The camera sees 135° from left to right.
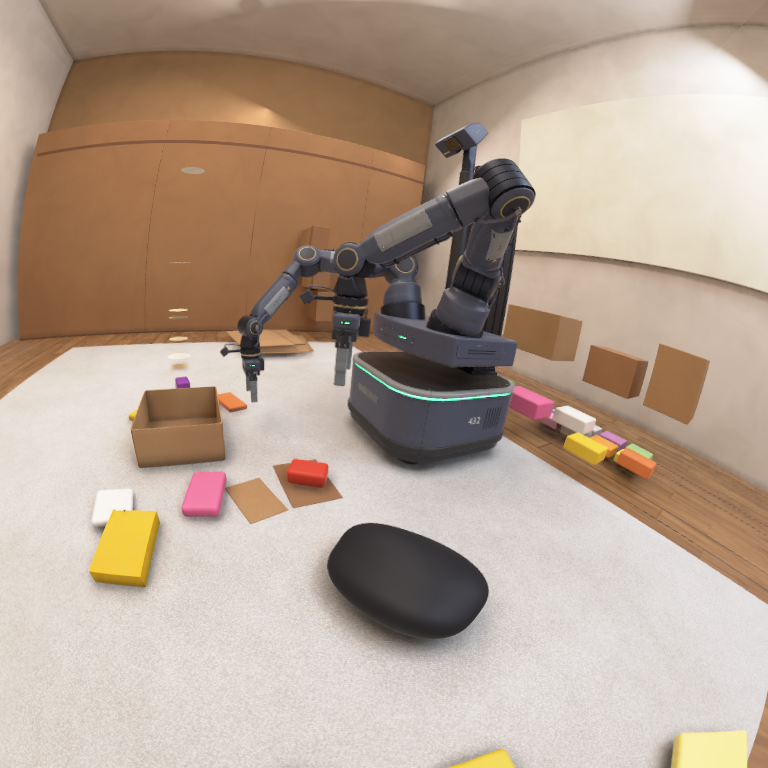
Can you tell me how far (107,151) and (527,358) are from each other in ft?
12.60

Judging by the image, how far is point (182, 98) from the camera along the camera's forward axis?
5.943 feet

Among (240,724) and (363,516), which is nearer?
(240,724)

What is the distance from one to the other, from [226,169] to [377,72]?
196.7 centimetres

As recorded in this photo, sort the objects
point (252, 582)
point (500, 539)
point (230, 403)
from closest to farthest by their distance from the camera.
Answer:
1. point (252, 582)
2. point (500, 539)
3. point (230, 403)

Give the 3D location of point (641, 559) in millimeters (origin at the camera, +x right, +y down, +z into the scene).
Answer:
(650, 443, 559)

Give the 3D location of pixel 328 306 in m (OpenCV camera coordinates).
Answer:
(-0.445, -0.622, 2.549)

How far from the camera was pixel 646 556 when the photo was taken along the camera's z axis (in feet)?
1.86

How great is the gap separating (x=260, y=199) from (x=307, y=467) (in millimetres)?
2463

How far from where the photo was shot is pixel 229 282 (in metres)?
2.43

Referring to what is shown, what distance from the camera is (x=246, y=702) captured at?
26.0 centimetres

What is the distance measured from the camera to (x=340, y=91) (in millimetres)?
2465

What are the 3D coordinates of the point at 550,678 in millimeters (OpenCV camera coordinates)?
(264, 467, 319)

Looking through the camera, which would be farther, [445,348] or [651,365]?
[651,365]

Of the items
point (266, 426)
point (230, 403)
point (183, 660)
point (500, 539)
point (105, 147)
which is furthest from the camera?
point (105, 147)

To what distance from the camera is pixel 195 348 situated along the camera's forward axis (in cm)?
189.3

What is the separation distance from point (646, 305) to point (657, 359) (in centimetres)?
78.0

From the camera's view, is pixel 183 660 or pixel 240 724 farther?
pixel 183 660

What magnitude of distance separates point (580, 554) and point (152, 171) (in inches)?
132.07

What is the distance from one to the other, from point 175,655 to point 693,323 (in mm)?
2323

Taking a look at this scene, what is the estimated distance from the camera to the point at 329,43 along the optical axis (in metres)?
1.83

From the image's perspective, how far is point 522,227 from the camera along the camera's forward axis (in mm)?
2189

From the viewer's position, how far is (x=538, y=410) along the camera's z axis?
1.16 m
